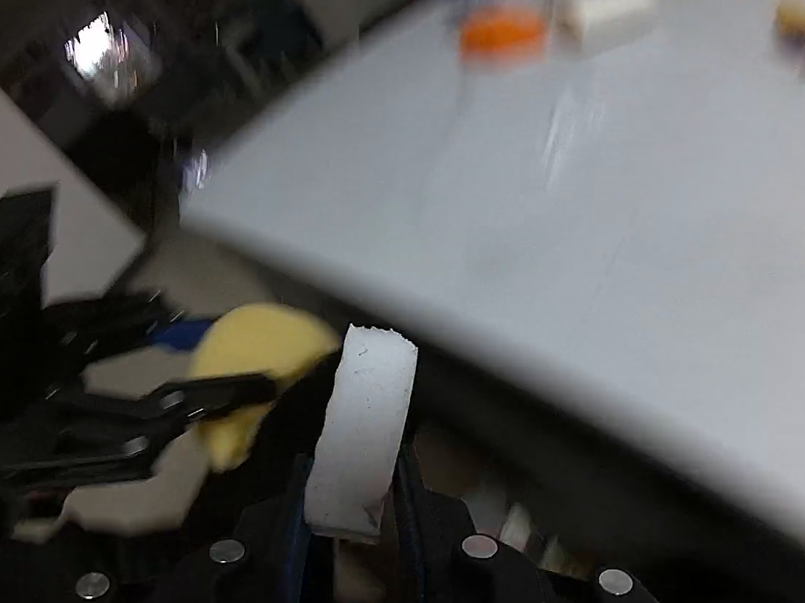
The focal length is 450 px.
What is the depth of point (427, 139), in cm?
25.2
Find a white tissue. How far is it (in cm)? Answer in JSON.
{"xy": [356, 451], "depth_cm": 10.7}
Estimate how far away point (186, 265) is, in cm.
204.4
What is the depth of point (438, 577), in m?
0.074
